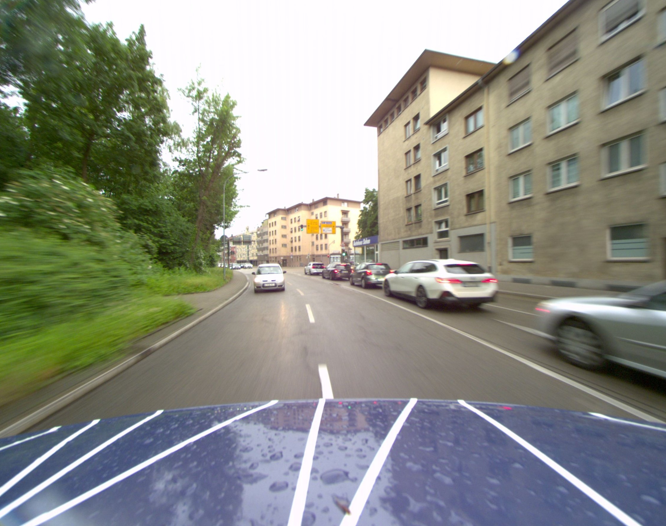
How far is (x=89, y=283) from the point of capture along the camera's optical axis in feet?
19.1

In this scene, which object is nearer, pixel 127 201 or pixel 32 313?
pixel 32 313

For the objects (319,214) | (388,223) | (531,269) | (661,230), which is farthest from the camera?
(319,214)

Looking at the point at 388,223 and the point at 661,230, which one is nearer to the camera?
the point at 661,230

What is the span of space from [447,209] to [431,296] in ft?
52.0

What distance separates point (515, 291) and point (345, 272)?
11.0 m

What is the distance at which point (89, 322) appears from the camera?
5.23 m

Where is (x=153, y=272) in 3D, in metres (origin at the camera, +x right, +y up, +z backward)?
(-9.02, -0.51, -13.26)

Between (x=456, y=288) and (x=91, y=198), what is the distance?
13.8 m

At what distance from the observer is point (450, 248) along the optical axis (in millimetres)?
21141

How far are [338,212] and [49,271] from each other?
6822cm

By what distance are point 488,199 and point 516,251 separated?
3769mm

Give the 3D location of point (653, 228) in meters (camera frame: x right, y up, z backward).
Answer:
(11.76, 1.27, -10.40)

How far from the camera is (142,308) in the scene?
6.76 m

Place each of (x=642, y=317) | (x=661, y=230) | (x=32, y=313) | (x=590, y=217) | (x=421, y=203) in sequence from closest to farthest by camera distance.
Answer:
(x=642, y=317)
(x=32, y=313)
(x=661, y=230)
(x=590, y=217)
(x=421, y=203)

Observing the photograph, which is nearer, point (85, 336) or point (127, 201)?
point (85, 336)

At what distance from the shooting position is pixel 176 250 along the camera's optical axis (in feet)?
65.3

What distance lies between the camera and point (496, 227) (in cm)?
1734

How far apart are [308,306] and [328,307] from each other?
97 cm

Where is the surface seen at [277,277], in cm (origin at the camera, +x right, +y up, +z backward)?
(-303, -81, -1465)

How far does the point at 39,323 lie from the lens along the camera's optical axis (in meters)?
4.25

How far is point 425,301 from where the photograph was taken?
26.6 feet

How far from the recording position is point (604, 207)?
38.9ft
